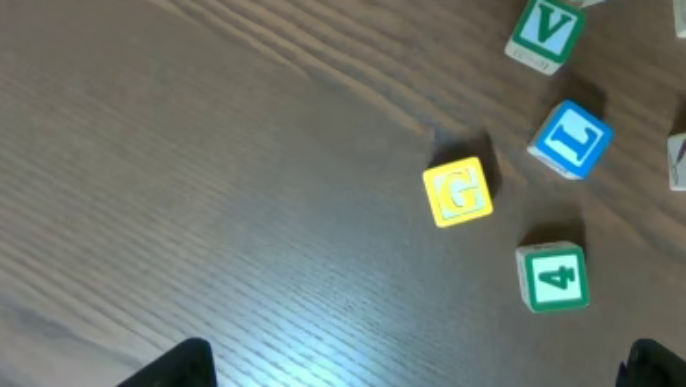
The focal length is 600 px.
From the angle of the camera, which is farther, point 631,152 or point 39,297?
point 39,297

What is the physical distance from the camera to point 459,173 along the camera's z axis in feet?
0.992

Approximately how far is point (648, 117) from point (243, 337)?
25.9cm

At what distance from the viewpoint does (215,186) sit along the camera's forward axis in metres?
0.353

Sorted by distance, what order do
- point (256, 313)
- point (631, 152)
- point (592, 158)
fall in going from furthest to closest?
point (256, 313) > point (631, 152) > point (592, 158)

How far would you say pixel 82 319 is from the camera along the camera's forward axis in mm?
366

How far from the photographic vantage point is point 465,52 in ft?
1.086

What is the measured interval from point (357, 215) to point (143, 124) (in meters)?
0.135

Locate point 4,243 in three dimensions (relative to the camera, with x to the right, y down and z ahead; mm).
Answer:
(-194, 28, 372)

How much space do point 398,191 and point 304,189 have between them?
0.053 meters

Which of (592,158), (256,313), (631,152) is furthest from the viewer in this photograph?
(256,313)

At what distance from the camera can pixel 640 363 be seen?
86mm

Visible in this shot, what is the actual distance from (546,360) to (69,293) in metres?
0.274

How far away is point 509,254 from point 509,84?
3.75 inches

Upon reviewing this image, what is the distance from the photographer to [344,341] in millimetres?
344

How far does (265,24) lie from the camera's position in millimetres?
348

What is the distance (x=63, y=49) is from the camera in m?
0.366

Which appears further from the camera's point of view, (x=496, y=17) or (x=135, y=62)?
(x=135, y=62)

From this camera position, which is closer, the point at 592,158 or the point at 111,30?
the point at 592,158

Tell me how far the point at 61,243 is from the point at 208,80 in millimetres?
126

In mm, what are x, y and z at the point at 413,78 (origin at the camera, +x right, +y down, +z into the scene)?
(40, -65, 336)

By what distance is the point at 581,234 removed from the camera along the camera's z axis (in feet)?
1.059

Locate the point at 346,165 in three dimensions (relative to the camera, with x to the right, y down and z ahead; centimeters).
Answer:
(0.3, -1.6, 34.2)
